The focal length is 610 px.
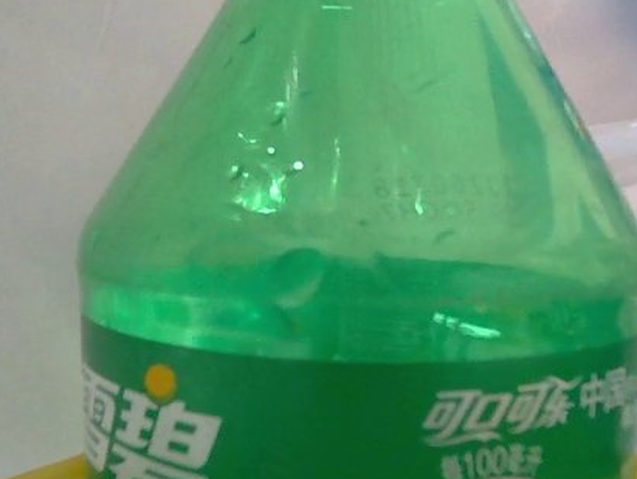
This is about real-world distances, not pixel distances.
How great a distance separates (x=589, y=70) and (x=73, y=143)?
5.47 inches

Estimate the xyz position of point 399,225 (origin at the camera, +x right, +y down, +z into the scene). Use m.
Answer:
(0.007, -0.001, 0.051)

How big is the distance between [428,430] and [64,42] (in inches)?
4.66

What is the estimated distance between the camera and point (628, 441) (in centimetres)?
5.7

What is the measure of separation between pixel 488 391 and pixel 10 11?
12.6 cm

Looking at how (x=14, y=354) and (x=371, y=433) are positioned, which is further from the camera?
(x=14, y=354)

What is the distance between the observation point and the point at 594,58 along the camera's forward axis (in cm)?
17.2

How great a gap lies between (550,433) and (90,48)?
121 millimetres

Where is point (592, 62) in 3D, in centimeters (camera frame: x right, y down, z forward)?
(7.9, -5.1, 17.2)

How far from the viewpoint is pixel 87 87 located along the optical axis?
0.132 metres

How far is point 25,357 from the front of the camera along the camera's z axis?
12.8cm

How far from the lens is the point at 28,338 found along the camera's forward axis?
128 millimetres

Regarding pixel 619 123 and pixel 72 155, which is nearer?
pixel 72 155

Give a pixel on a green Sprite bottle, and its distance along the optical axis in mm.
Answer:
(364, 337), 47 mm

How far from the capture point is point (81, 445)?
0.429 ft

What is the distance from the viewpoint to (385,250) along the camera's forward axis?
0.050 meters

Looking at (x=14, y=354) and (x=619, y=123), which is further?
(x=619, y=123)

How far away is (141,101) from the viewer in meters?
0.135
